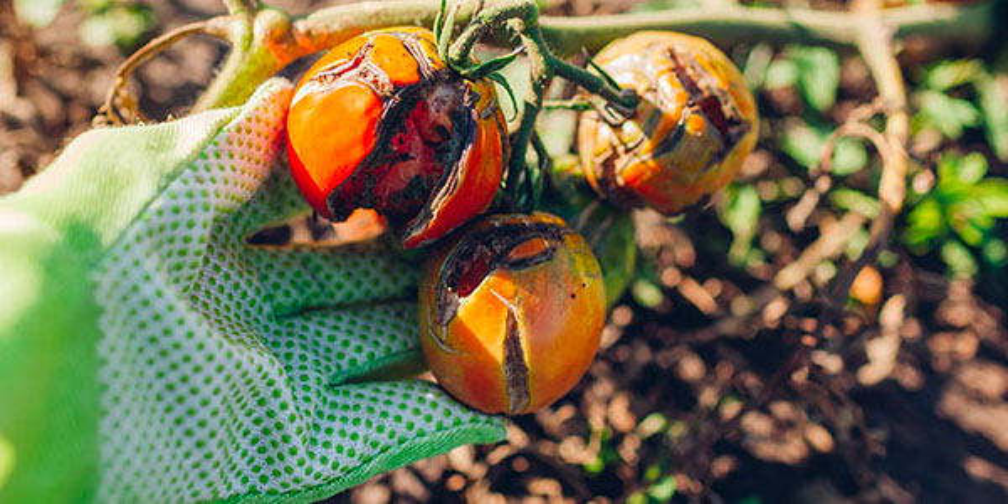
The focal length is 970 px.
point (x=335, y=350)-the tomato cluster at (x=456, y=172) closer to camera: the tomato cluster at (x=456, y=172)
the rotted tomato at (x=395, y=135) or point (x=247, y=42) farther away: point (x=247, y=42)
estimated depth of point (x=118, y=417): 23.3 cm
the rotted tomato at (x=395, y=135) distance from the tomato cluster at (x=456, y=172): 2.0 cm
distance camera to point (x=150, y=141): 25.7 cm
real distance point (x=118, y=417) to point (x=335, y=350): 8.4 cm
